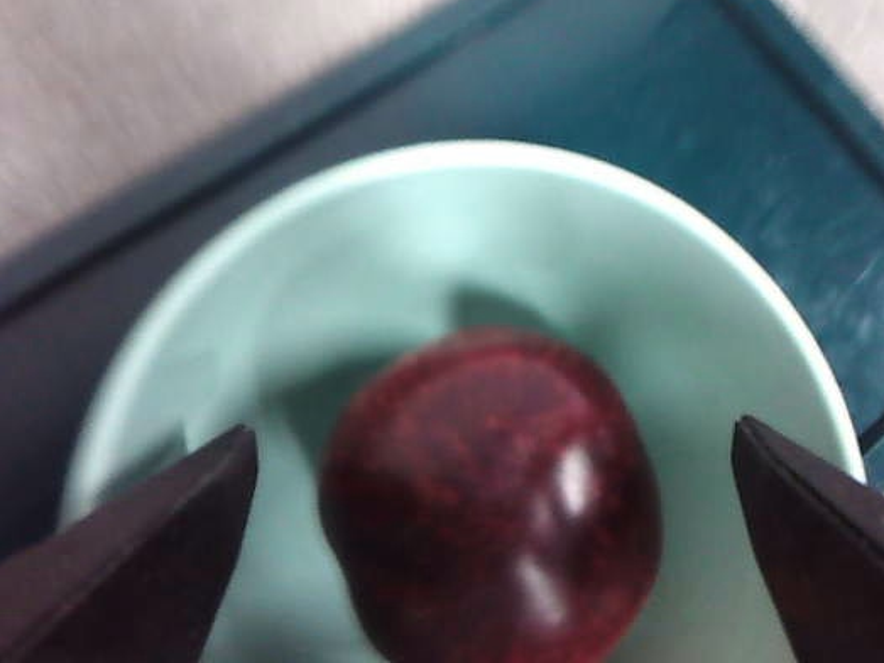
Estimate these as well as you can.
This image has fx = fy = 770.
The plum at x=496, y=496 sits 1 cm from the gripper's fingertips.
